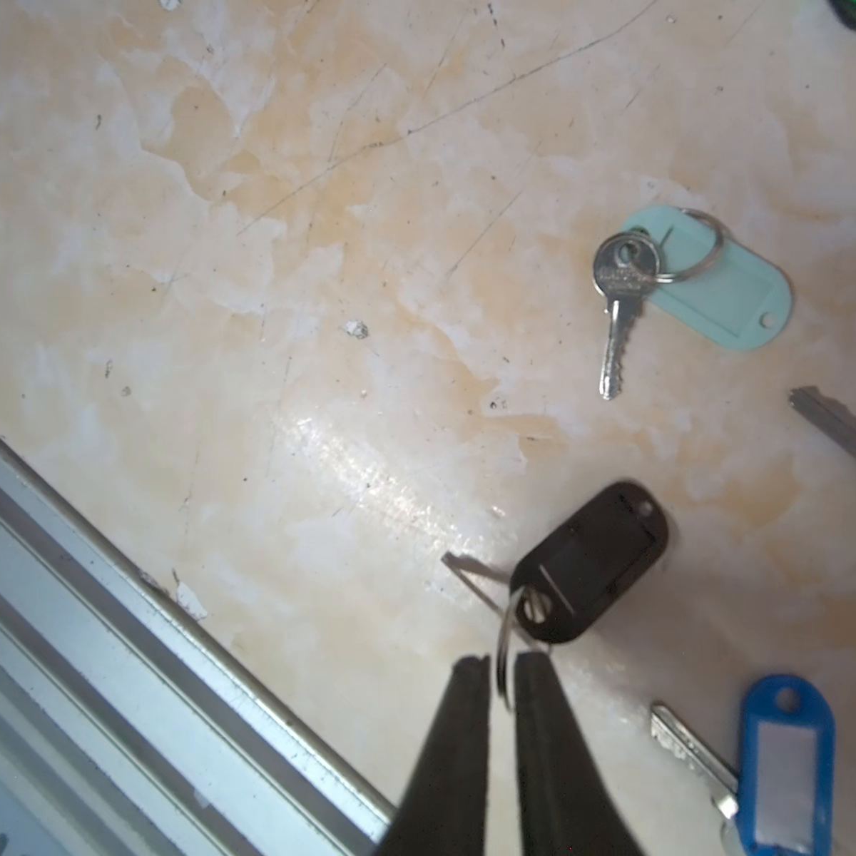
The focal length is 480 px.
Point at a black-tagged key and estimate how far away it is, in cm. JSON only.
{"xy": [580, 568], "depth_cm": 12.9}
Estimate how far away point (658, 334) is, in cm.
13.4
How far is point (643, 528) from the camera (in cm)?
13.1
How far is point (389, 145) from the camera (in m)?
0.146
